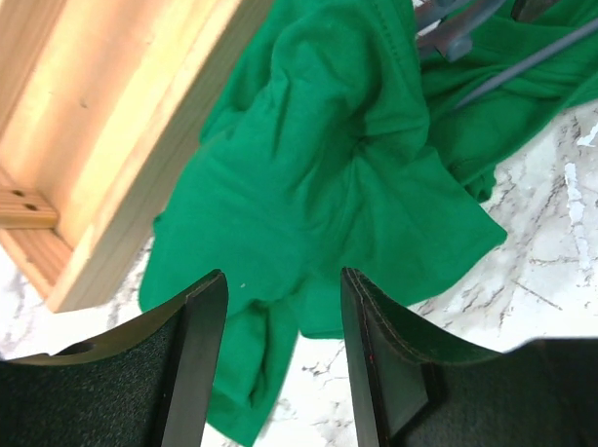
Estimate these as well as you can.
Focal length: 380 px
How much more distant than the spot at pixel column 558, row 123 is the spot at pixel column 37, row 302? Depth difference is 16.6 centimeters.
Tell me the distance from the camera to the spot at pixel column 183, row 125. 28.7 centimeters, roughly.
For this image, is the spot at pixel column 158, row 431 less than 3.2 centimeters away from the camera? no
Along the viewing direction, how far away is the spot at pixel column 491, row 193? The depth is 23.9 centimeters.
